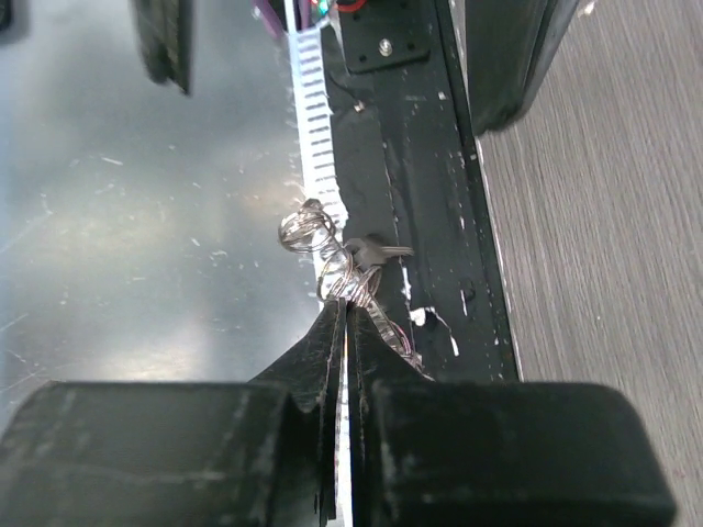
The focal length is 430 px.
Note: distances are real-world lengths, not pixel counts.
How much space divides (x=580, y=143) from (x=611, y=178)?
0.111 feet

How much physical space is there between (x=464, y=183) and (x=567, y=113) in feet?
0.303

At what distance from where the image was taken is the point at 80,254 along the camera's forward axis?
0.386 m

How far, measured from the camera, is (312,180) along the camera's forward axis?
350mm

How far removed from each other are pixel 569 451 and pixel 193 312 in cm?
35.6

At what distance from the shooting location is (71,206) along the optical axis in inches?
15.62

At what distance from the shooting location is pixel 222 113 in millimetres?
379

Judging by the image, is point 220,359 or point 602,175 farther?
point 220,359

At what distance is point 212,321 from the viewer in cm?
35.0

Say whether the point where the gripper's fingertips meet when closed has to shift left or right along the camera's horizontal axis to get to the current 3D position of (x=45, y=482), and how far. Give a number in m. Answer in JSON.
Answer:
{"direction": "left", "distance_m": 0.019}

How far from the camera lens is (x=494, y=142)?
327 millimetres

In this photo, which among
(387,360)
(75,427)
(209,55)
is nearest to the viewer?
(75,427)

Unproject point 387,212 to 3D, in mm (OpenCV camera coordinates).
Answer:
(26, -39, 333)

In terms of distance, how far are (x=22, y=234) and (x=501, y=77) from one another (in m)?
0.464

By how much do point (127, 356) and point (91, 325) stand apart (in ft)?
0.153

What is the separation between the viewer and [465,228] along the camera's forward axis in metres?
0.322

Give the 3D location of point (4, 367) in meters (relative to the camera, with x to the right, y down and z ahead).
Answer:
(-0.315, 0.094, 0.385)

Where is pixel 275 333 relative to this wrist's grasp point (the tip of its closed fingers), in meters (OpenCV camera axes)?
(-0.058, 0.037, 0.188)

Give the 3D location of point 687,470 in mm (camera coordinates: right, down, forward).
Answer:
(211, 131, 270)

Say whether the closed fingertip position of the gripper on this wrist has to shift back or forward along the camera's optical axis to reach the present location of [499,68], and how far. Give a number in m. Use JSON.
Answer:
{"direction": "back", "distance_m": 0.053}

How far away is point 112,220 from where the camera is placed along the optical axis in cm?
38.5

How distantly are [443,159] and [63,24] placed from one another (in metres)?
0.413

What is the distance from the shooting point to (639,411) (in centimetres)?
28.0

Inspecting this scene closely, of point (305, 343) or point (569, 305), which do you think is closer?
point (305, 343)

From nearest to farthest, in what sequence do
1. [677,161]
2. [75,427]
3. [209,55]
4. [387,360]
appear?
1. [75,427]
2. [387,360]
3. [677,161]
4. [209,55]

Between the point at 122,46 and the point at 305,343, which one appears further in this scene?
the point at 122,46

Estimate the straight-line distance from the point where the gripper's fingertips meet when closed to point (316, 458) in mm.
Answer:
95
